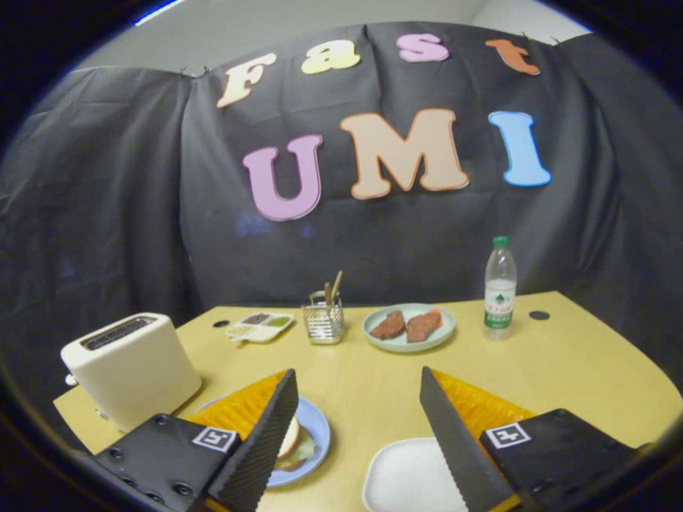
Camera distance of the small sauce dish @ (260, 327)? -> Depth: 64.6 cm.
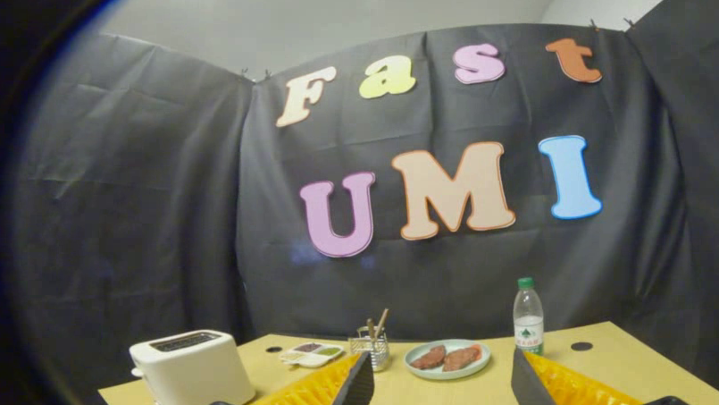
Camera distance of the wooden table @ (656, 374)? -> Depth: 21.8 cm.
